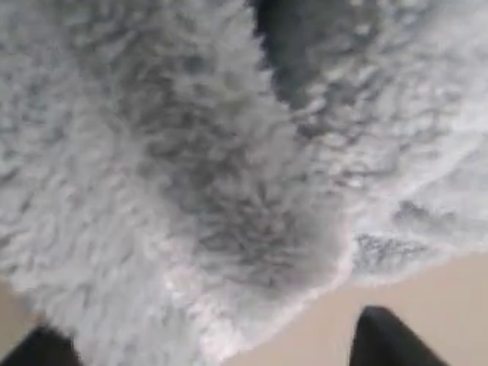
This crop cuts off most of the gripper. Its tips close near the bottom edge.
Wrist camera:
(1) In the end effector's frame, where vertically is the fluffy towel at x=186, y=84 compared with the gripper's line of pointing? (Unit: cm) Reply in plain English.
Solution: Nudge it 4.9 centimetres up.
